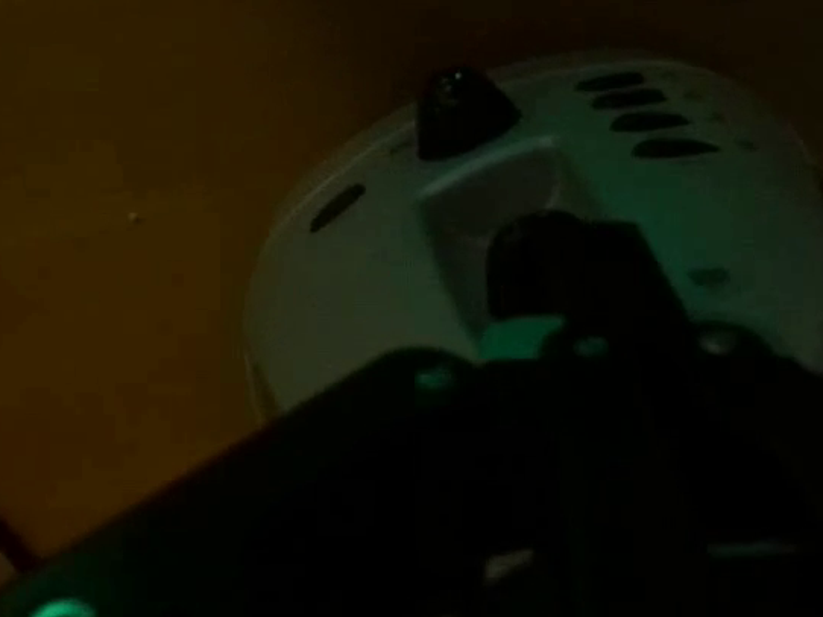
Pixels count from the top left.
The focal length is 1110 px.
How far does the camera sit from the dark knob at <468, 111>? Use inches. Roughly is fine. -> Around 10 in.
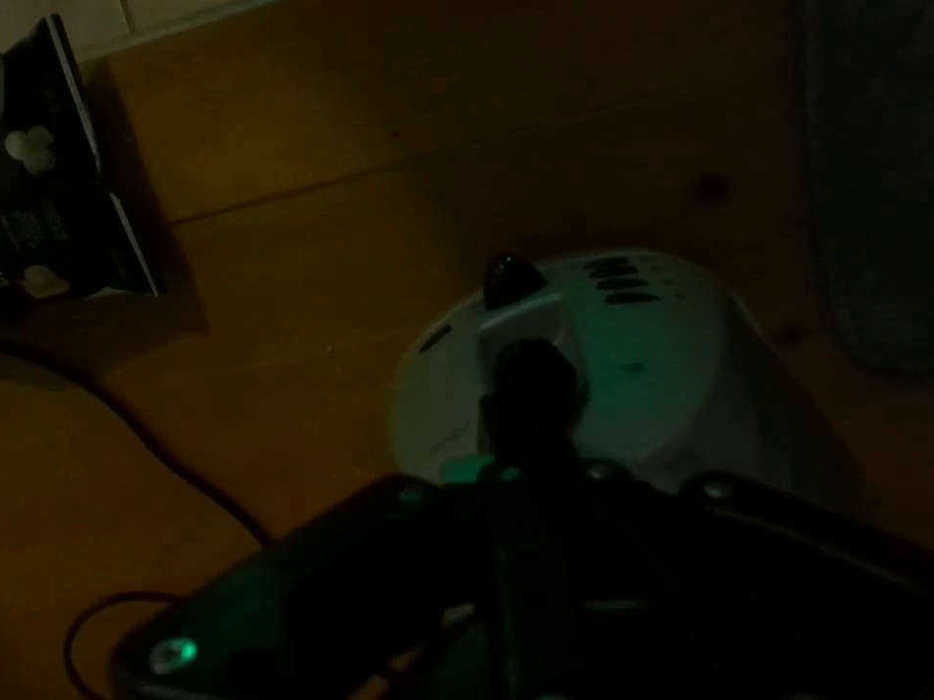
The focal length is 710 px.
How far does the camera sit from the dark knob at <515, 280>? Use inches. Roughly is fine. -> Around 10 in.
